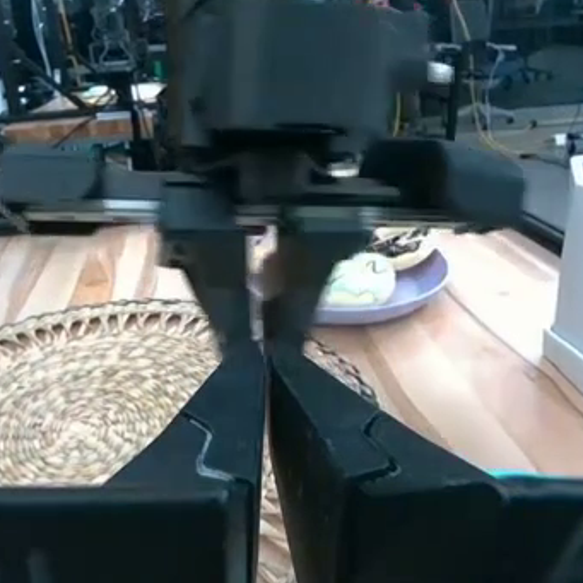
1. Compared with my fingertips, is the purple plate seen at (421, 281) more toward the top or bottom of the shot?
The purple plate seen at (421, 281) is closer to the top edge than the fingertips.
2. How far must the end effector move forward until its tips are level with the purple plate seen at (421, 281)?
Still 14.6 in.
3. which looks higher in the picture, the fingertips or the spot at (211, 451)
In the picture, the fingertips appear higher than the spot at (211, 451).
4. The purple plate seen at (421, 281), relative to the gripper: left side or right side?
I'd say right.
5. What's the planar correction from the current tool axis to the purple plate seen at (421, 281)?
Go 6.6 in to the right and 4.7 in down.
